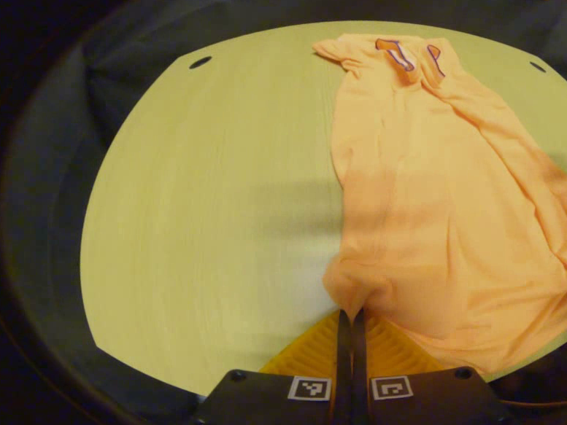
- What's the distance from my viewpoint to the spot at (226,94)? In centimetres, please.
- Looking through the camera, the spot at (226,94) is about 33.0 cm away.
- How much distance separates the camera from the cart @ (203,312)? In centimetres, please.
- This photo doesn't show any cart.
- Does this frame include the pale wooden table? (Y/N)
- Y
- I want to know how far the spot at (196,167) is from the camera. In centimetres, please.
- Along the camera's viewing axis, the spot at (196,167) is 27.8 cm out.
